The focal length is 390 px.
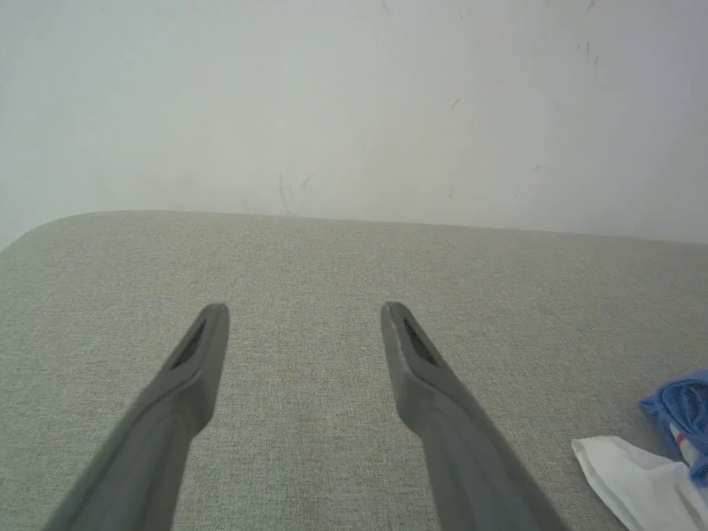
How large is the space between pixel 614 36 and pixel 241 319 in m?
0.605

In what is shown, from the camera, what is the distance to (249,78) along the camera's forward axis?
0.511 metres

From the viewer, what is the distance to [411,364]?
8.3 centimetres

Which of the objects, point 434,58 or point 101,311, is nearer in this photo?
point 101,311

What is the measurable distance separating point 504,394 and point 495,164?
1.481 feet

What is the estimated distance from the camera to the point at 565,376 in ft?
0.860

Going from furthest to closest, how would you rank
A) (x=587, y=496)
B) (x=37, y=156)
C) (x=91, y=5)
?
(x=37, y=156) → (x=91, y=5) → (x=587, y=496)

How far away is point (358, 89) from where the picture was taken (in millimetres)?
533

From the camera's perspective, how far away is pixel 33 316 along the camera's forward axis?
27.0cm

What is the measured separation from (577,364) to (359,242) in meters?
0.213

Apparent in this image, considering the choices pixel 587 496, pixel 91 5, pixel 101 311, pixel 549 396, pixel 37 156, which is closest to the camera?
pixel 587 496

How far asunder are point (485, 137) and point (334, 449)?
20.40 inches

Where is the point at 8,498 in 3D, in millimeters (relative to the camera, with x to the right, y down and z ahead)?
(-165, 112, 169)

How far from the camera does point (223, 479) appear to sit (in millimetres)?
187

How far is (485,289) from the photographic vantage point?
34.2cm

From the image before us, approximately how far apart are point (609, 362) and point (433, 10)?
44.8 centimetres

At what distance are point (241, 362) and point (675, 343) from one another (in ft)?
1.039

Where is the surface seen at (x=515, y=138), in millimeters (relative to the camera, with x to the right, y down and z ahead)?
(237, -188, 593)

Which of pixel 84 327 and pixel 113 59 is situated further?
pixel 113 59

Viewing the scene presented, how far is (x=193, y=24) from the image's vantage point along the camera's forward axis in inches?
18.46

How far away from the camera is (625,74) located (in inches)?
22.03

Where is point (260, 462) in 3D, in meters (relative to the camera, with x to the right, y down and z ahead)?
(-0.047, 0.099, 0.195)

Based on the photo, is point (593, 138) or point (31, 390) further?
point (593, 138)
